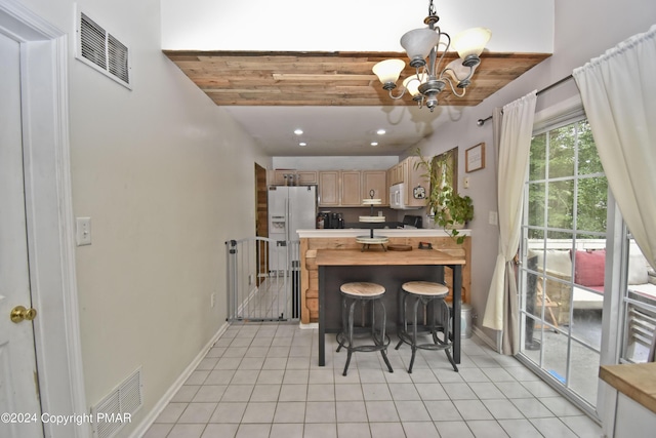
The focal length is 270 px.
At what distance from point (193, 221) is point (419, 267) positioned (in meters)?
2.14

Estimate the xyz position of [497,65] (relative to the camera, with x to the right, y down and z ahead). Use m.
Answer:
(1.26, -1.14, 1.99)

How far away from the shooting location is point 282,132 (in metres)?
3.87

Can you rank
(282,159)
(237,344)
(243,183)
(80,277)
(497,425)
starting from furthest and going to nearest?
(282,159) → (243,183) → (237,344) → (497,425) → (80,277)

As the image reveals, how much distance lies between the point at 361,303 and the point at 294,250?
2.08 m

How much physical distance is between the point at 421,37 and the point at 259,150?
3.80 metres

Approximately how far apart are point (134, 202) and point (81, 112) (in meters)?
0.51

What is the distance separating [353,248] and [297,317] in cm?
113

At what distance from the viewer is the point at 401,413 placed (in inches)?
68.0

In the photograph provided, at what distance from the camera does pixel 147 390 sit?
64.6 inches

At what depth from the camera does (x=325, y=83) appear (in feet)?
7.49

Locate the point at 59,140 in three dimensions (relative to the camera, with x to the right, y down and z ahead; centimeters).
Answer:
(-111, -33, 111)

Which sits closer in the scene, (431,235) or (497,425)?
(497,425)

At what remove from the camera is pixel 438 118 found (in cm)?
330

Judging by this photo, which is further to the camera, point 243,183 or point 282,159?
point 282,159

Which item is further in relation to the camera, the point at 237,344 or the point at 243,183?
the point at 243,183

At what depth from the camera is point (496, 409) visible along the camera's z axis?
1.77 m

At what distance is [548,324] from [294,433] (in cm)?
199

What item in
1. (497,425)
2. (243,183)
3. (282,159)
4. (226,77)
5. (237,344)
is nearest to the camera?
(497,425)

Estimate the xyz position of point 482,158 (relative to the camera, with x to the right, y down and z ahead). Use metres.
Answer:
(1.51, -0.59, 2.62)

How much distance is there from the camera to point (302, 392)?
1.92 meters

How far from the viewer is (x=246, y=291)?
3.70 metres

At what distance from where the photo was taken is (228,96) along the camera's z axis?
2584 millimetres
